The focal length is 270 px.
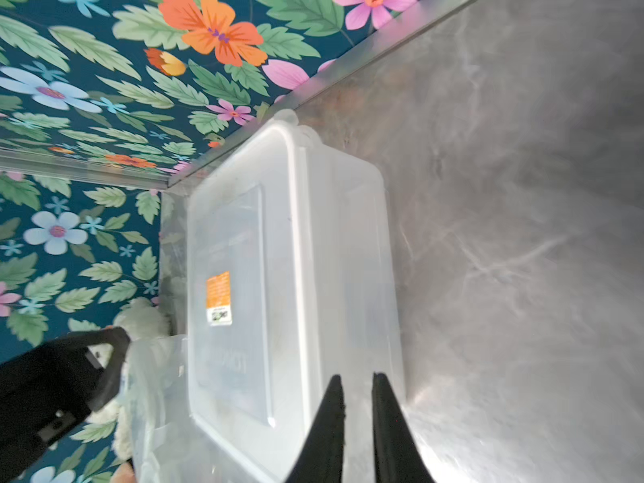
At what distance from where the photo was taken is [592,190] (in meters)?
0.104

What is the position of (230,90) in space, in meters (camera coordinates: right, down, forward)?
(-0.104, -0.163, 0.322)

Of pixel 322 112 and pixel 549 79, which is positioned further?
pixel 322 112

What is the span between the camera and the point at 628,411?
9.4 cm

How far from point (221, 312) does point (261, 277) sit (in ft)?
0.197

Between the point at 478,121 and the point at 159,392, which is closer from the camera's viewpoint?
the point at 478,121

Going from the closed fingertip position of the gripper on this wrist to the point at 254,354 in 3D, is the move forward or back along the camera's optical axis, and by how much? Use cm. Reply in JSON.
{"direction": "forward", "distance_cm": 5.9}

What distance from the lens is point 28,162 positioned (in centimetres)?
60.1

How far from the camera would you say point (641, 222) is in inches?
3.64

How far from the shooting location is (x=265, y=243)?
152mm

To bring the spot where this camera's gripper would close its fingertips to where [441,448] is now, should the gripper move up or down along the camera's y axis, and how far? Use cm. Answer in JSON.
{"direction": "down", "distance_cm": 6.2}

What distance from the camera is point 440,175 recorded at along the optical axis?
15.7 centimetres

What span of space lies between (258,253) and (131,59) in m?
0.269

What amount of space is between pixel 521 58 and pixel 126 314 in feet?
2.310

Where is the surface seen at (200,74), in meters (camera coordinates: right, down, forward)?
(-0.128, -0.167, 0.300)

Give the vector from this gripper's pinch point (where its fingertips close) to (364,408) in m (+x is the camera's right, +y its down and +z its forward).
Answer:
(0.011, 0.029, 0.039)

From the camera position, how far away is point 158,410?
0.370 metres

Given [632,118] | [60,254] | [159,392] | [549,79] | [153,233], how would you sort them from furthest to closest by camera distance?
[153,233], [60,254], [159,392], [549,79], [632,118]

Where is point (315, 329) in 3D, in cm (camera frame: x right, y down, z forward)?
(-0.2, 3.5, 11.9)

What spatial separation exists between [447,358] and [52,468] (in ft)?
2.942

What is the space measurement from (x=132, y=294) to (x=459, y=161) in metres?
0.824

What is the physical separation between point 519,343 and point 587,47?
130 millimetres

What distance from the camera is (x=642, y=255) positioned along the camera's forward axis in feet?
0.302

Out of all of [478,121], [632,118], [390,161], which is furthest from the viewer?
[390,161]

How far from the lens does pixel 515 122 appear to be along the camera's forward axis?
12.6 centimetres

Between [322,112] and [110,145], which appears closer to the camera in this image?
[322,112]

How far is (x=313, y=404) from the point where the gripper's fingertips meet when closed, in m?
0.028
